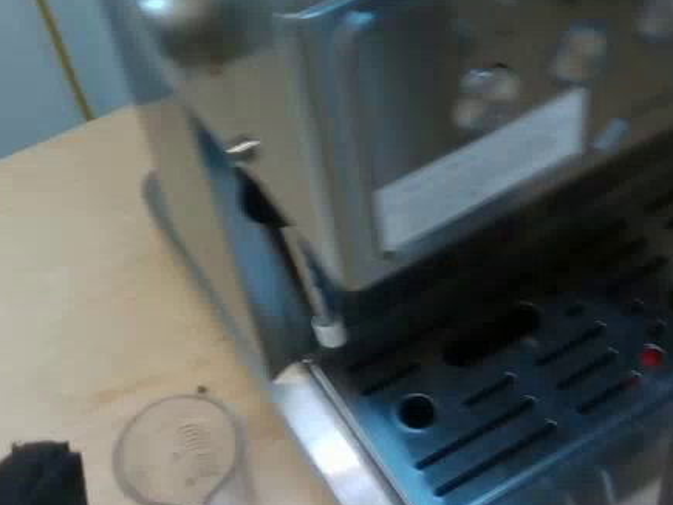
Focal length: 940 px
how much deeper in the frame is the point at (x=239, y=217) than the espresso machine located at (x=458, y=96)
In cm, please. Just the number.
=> 15.4
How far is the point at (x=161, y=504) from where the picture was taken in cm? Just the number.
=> 36.2
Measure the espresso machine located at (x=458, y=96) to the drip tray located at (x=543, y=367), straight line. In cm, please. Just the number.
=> 23.7
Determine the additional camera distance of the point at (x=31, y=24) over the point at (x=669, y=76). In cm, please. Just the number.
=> 82.4
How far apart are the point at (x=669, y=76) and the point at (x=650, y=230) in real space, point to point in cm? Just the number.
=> 22.6
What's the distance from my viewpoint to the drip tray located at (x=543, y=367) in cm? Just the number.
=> 44.9
